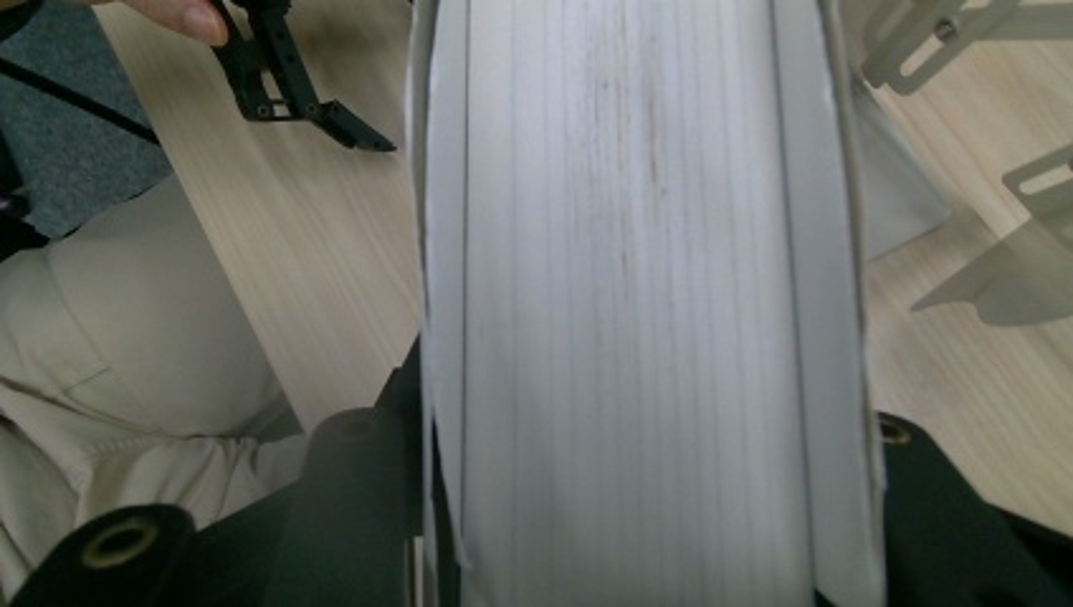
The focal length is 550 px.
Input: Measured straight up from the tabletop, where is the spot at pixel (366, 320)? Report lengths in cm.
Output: About 0.0 centimeters.
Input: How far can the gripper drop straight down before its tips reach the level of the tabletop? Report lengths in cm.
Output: About 17.3 centimeters.
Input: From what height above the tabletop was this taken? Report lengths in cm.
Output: About 28.5 centimeters.
